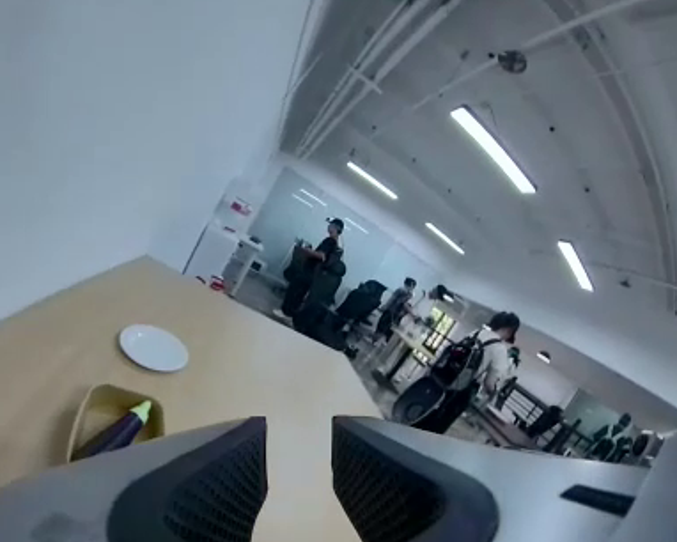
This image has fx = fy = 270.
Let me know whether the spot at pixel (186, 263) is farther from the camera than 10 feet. no
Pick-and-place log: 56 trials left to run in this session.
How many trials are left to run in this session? 56 trials
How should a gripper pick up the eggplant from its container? Grasp it gently around the middle of its body and lift it straight up clear of the container's sides.
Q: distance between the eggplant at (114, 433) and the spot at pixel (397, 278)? 19.1 feet
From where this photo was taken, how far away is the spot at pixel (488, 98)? 8.0 feet
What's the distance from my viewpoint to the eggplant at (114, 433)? 0.7 feet
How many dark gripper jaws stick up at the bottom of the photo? There are two dark gripper jaws.
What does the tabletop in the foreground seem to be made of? It seems to be made of light-coloured wood or a wood-look laminate.
